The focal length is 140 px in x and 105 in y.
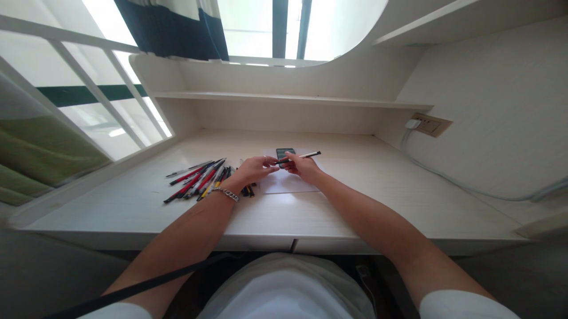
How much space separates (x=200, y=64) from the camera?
60.0cm

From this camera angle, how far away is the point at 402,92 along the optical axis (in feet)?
2.054

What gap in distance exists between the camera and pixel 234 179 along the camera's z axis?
29.6 centimetres

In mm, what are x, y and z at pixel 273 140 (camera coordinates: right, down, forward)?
(-74, -152, 901)

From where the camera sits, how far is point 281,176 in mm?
425

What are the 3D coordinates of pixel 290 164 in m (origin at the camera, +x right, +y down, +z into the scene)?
(0.017, 0.022, 0.401)

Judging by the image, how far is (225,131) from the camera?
2.741 ft

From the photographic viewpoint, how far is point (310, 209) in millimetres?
318

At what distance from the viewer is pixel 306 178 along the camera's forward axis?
0.354 m

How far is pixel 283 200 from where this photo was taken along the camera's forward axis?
0.338 metres

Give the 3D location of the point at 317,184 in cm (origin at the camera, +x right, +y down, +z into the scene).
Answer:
(7.9, 8.6, 33.6)

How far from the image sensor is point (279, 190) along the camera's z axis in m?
0.367
